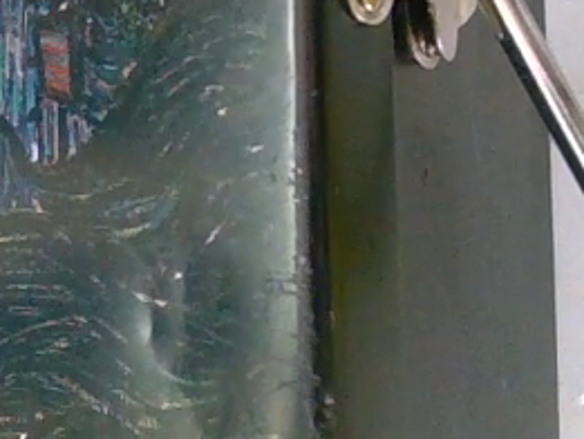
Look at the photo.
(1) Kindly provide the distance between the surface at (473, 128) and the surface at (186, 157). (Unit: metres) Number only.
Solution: 0.044
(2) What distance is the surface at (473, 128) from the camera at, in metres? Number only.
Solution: 0.112
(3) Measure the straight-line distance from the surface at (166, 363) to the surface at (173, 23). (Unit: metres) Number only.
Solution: 0.032
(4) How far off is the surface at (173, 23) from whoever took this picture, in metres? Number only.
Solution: 0.084
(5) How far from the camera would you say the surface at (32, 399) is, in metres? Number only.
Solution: 0.092
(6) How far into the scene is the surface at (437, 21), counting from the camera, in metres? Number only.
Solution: 0.095
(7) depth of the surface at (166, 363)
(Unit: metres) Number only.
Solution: 0.083
